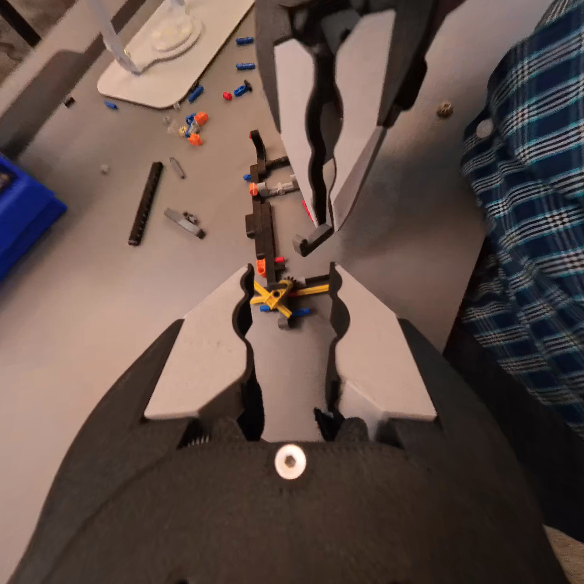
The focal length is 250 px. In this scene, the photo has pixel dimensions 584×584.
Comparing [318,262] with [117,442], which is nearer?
[117,442]

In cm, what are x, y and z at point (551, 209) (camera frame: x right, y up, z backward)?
(13.0, 4.2, -12.3)

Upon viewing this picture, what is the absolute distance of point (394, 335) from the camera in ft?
0.279

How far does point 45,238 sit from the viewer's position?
28.6 cm

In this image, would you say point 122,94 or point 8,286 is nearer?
point 8,286

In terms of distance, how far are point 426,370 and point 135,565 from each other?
7.5cm

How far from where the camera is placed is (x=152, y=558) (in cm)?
3.8

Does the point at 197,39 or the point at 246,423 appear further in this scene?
the point at 197,39

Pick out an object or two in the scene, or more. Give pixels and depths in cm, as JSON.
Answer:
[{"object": "grey beam", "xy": [311, 241], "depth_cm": 16.9}, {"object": "tan gear", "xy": [444, 108], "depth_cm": 21.9}, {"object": "long black beam", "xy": [144, 203], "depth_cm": 25.9}, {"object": "lego assembly", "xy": [263, 221], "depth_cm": 22.0}, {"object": "blue bin", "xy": [22, 214], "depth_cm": 25.2}]

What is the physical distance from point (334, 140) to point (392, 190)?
0.071 m

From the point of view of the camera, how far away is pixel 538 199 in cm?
12.8

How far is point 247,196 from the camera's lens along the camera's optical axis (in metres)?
0.242

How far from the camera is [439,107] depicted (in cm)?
22.2

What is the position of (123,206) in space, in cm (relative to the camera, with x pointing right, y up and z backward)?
(-18.9, 9.6, -27.4)

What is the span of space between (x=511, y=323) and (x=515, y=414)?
61 millimetres

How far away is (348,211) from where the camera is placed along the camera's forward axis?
6.22 inches

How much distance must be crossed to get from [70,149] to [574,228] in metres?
0.503

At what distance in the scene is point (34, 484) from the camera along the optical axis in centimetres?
20.2
